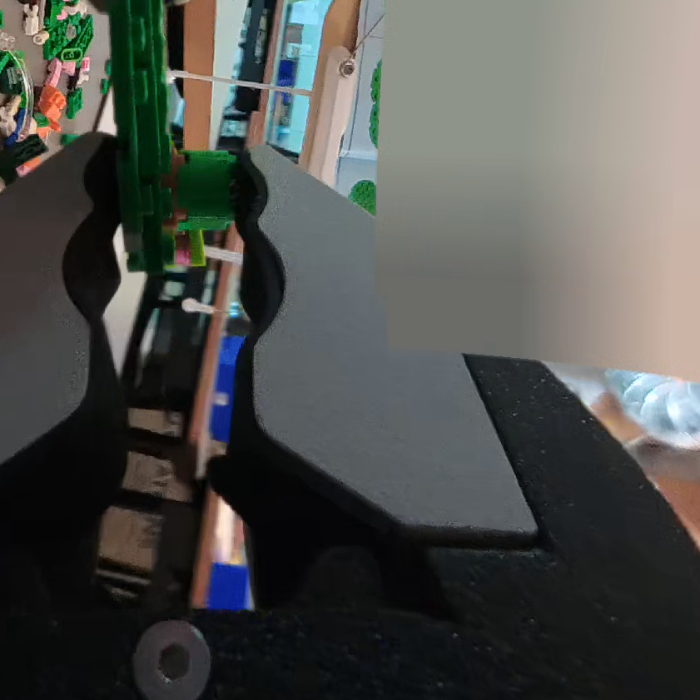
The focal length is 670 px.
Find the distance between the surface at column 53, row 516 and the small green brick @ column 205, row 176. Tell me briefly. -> Roughly 7.2 cm in a straight line.
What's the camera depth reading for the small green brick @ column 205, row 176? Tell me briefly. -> 12.1 cm.
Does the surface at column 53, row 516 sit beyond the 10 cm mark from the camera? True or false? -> False.
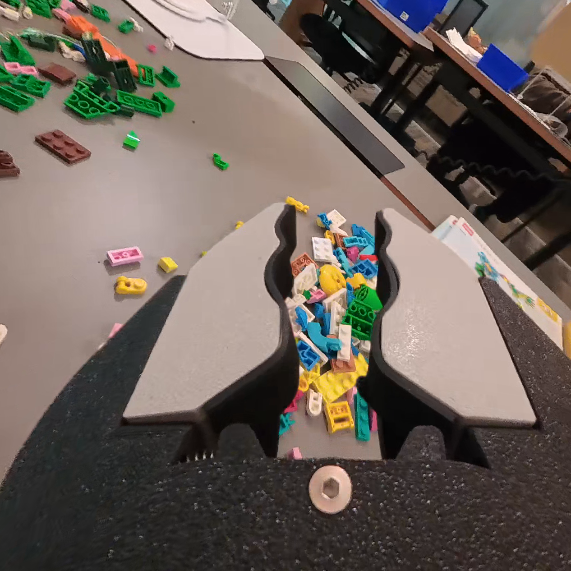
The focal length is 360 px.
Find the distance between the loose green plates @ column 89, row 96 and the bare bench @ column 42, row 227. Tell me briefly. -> Roughly 12.7 cm in a straight line.
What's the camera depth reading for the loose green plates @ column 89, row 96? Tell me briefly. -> 27.0 cm.
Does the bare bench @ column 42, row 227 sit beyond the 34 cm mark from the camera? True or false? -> False.
